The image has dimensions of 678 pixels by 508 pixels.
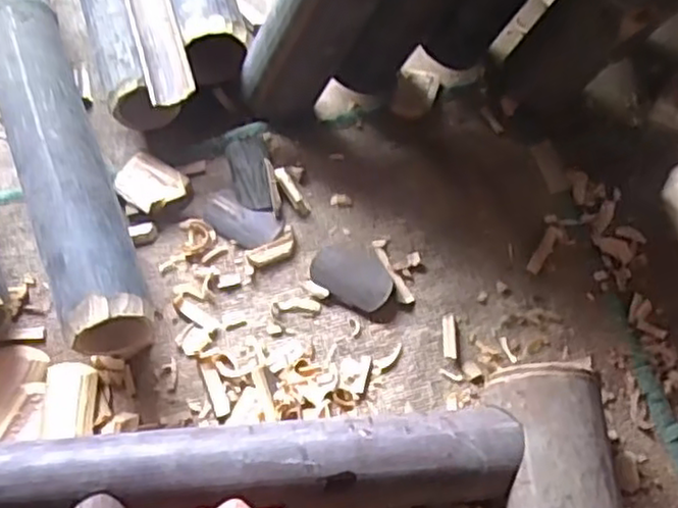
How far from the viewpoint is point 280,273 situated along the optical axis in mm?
575

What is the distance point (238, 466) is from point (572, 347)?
10.52 inches

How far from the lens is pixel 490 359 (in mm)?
540

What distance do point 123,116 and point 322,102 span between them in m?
0.171

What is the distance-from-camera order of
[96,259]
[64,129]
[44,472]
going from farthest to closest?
[64,129], [96,259], [44,472]

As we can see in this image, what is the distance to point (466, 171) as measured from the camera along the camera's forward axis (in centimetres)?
61.3

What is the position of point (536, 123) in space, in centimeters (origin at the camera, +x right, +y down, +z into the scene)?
(17.0, -11.2, 62.0)

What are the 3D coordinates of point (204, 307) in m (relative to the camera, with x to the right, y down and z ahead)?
(-0.104, 0.042, 0.560)

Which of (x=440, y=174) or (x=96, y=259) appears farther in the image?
(x=440, y=174)

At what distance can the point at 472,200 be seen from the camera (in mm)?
601

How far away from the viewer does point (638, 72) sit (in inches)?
25.79

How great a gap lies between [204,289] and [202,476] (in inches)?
6.55

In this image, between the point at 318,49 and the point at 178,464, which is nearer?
the point at 178,464

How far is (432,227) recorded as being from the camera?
589 mm

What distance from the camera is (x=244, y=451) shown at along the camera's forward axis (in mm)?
452

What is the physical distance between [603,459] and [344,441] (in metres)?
0.161

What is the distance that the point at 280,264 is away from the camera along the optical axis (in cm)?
57.9

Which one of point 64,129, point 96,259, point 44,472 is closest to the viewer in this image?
point 44,472

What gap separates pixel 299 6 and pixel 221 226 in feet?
0.592

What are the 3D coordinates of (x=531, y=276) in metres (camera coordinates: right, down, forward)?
(0.153, 0.018, 0.567)

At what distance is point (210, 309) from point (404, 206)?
0.178 m

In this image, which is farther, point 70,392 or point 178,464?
point 70,392

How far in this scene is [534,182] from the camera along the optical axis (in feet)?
1.982
